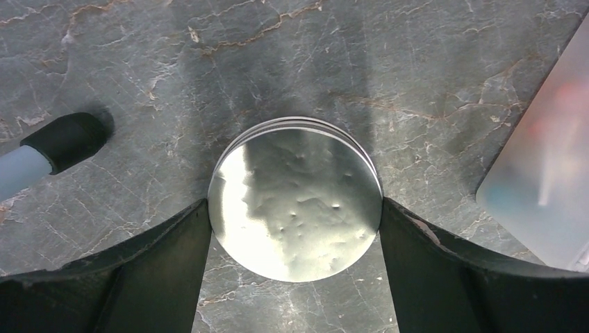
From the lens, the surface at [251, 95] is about 0.13 m away.
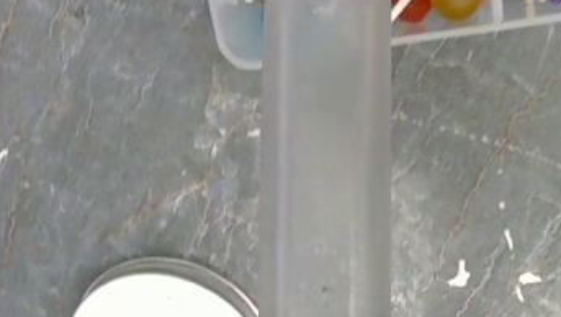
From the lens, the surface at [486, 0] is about 0.21 m away.
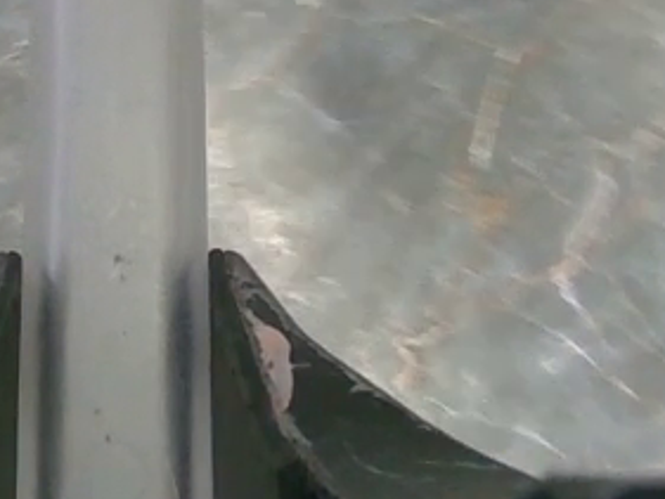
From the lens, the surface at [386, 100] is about 0.29 m away.
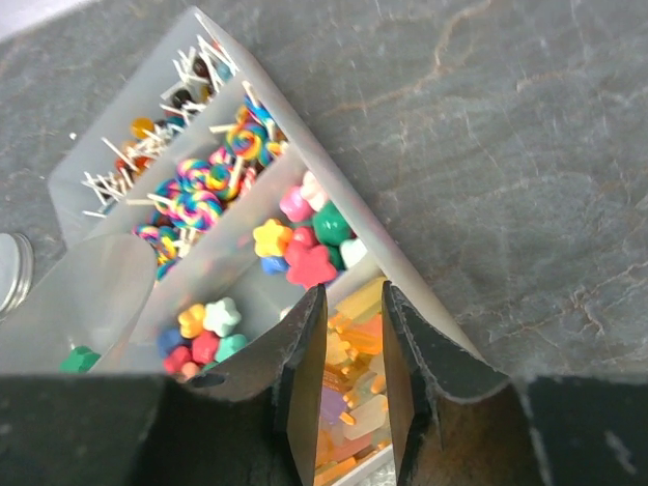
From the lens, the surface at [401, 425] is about 0.09 m away.
